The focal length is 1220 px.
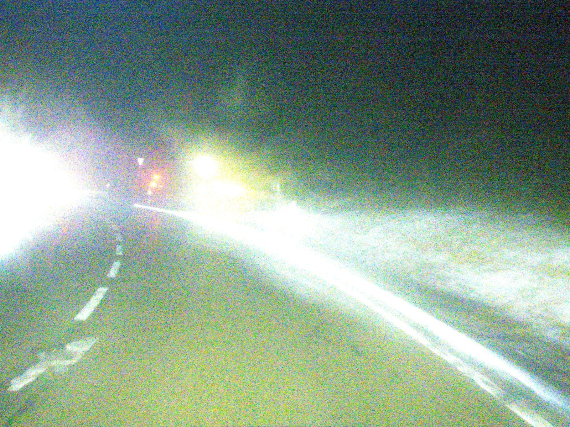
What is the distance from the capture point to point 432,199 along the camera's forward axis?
116 feet

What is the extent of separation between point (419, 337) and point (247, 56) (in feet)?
130

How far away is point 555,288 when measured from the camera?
637 inches

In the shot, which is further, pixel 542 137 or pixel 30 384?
pixel 542 137

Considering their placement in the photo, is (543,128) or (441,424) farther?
(543,128)

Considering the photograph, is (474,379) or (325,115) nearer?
(474,379)

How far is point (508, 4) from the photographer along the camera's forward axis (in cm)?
2967

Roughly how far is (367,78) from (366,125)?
6.64 feet

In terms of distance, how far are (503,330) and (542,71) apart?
15.9m

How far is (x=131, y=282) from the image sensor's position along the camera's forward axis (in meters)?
18.7

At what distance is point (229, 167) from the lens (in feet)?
170

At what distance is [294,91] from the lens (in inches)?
2031

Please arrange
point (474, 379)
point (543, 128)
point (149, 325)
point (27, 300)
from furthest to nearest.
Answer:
point (543, 128) → point (27, 300) → point (149, 325) → point (474, 379)

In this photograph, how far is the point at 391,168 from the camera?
3895 cm

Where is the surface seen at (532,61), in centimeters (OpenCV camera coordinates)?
(609, -373, 3004)

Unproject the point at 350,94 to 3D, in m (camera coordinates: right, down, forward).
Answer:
(2.43, -4.36, 45.21)

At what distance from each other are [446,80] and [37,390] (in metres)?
31.0

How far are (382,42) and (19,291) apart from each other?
25700 millimetres

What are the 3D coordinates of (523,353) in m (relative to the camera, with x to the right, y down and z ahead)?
(2.22, 1.30, 11.39)

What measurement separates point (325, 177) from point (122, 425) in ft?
144

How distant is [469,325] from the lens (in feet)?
43.0

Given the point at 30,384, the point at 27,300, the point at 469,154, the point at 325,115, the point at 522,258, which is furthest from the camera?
the point at 325,115

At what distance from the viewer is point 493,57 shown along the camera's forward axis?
29.5m
